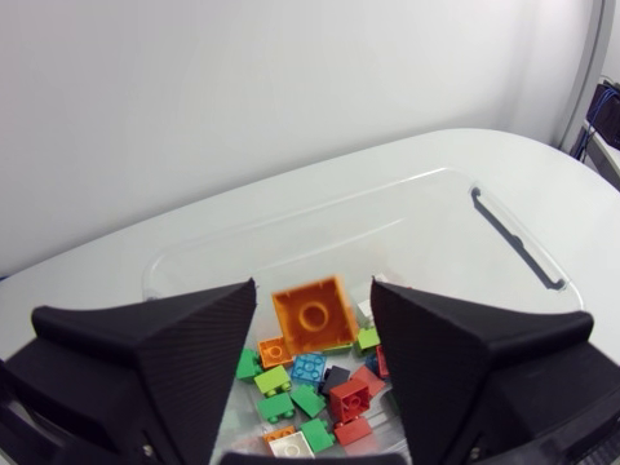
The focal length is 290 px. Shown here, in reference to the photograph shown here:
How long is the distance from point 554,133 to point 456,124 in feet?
3.31

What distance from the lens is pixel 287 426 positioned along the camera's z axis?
22.9 cm

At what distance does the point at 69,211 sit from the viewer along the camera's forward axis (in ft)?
1.23

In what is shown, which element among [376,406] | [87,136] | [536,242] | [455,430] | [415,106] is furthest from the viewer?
[415,106]

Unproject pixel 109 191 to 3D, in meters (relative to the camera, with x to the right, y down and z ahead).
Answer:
(-0.330, -0.061, 0.397)

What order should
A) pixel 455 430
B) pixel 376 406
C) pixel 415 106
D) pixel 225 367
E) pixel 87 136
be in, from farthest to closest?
pixel 415 106
pixel 87 136
pixel 376 406
pixel 225 367
pixel 455 430

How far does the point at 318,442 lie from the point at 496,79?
90.4 centimetres

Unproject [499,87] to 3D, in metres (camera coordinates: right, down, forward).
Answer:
(0.558, -0.415, 0.649)

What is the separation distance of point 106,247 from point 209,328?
18.59 inches

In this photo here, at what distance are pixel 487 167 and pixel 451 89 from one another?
21.2cm

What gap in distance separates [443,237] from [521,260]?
0.09 metres

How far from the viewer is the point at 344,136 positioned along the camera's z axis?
0.55 meters

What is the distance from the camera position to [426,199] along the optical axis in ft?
0.82

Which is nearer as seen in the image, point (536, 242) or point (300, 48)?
point (536, 242)

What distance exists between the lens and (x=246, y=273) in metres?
0.22

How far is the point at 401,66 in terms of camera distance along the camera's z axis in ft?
1.57

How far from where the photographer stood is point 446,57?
506mm

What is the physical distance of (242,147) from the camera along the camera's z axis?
465mm

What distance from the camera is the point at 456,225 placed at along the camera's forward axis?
26.1cm

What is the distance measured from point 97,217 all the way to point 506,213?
57.6 centimetres

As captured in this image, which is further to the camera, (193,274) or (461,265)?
(461,265)

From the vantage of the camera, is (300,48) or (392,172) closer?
(300,48)

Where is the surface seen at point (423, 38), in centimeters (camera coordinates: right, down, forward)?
(22.2, -37.5, 44.8)
